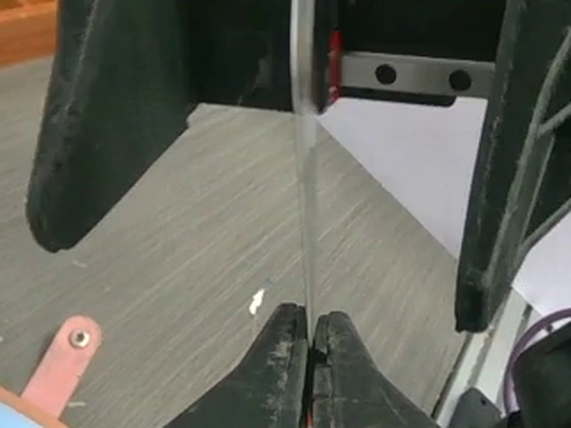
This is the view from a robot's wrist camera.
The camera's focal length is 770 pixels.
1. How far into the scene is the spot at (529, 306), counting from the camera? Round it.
About 79 cm.
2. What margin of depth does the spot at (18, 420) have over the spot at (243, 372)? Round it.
About 25 cm.
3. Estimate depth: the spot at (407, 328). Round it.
About 63 cm.
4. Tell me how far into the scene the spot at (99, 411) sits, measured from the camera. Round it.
About 40 cm.
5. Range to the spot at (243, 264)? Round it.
About 55 cm.
